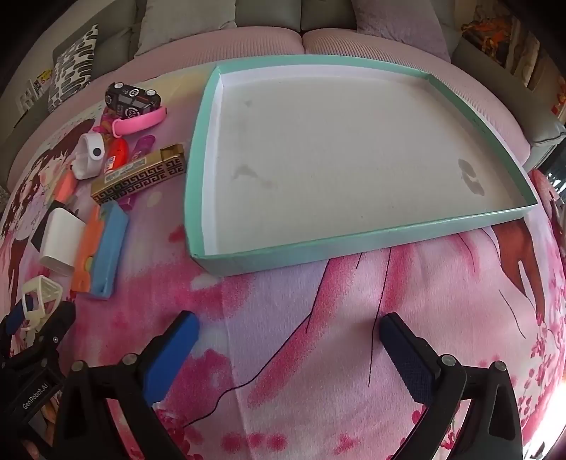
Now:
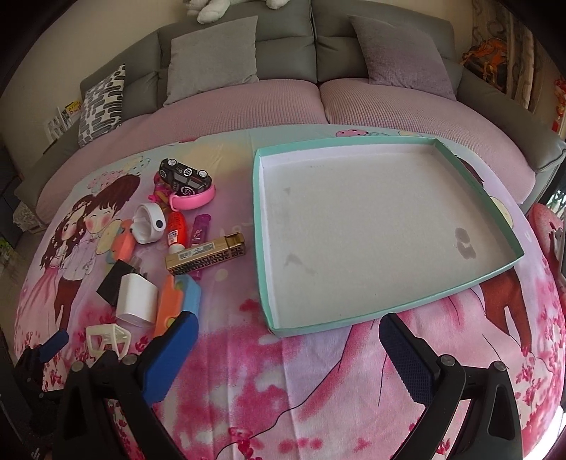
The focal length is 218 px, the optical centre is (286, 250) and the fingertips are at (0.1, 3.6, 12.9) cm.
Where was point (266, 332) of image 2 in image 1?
[200, 269]
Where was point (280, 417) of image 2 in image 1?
[221, 398]
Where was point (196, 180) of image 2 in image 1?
[143, 99]
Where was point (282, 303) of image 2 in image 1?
[224, 224]
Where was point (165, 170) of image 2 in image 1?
[110, 95]
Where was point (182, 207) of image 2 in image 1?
[125, 131]
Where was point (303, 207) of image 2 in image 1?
[266, 117]
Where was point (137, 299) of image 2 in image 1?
[58, 239]
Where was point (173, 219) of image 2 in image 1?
[114, 147]
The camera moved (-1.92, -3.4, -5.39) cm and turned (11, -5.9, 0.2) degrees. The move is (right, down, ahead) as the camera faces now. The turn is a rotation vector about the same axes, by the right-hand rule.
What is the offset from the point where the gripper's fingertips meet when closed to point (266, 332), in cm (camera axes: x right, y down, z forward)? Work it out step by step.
In image 1: (200, 269)
Lens distortion: small
Corrected for the turn = (200, 269) rotated by (-11, 5.9, -0.2) degrees = (223, 311)
Shift in x = 223 - 266 = -43 px
Pixels from centre = 223 - 286 = -63 px
Depth = (focal length * move right - pixels from centre * move ahead) / shift = (218 * (-1.92) - (-63) * (-5.39)) / (-43) = (-418.56 - 339.57) / (-43) = -758.13 / (-43) = 17.6 cm
Right of the camera ≈ -1.7 cm
Down from the camera ≈ 7.0 cm
Offset = (right, down, depth) - fingertips = (-1.7, 7.0, 17.6) - (0.1, 3.6, 12.9) = (-1.8, 3.4, 4.7) cm
Is that point where the fingertips would close? no
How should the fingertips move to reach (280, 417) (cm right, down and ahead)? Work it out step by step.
In image 1: (221, 398)
Lens distortion: too large to triangulate
Estimated depth ≈ 12.8 cm
Right of the camera ≈ -0.5 cm
Down from the camera ≈ 12.5 cm
Offset = (right, down, depth) - fingertips = (-0.5, 12.5, 12.8) - (0.1, 3.6, 12.9) = (-0.6, 8.9, -0.1) cm
Is that point where the fingertips would close? no
